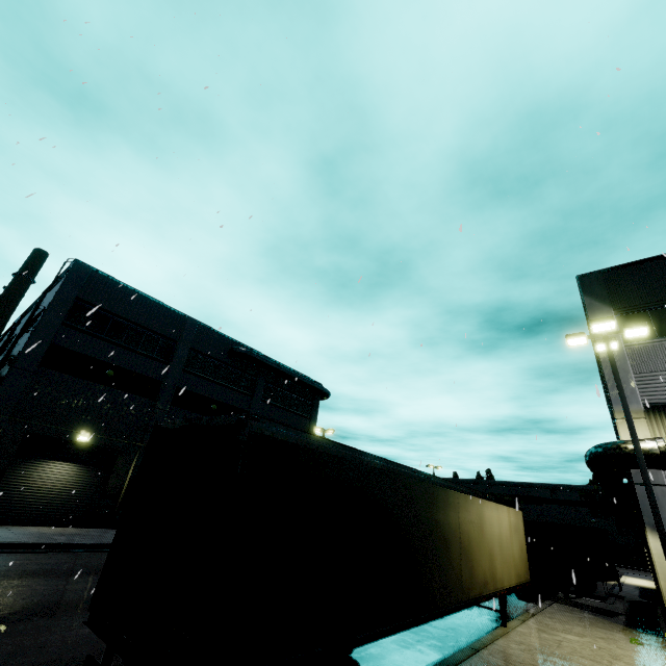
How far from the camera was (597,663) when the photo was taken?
28.5 feet

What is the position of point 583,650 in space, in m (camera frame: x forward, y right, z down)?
(9.51, 7.15, 9.08)

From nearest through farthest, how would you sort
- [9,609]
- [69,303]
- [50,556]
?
[9,609] → [50,556] → [69,303]

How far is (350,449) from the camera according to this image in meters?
6.07

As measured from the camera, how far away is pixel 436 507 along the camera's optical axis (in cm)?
820

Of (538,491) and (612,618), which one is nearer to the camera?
(612,618)

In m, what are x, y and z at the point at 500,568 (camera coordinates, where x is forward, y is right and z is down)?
(10.86, 5.45, 7.69)

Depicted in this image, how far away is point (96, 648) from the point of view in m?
6.67

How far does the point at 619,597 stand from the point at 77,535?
3041 centimetres

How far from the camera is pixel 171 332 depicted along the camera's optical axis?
25.7 m

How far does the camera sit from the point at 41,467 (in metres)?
18.6

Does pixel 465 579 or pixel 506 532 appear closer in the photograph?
pixel 465 579

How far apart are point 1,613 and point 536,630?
592 inches

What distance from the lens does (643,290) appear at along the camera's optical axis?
15.6 meters

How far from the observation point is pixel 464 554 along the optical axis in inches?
352

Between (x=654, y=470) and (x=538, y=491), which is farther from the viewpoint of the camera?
(x=538, y=491)

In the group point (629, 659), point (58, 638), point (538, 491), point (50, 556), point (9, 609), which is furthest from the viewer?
point (538, 491)

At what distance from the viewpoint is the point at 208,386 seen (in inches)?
1071

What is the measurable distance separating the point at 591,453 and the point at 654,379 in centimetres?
411

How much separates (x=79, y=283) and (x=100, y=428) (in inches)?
366

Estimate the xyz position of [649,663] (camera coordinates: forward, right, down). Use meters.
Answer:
(9.21, 8.76, 9.14)

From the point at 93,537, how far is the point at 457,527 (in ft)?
58.8

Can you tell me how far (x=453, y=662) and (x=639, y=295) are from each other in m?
16.9
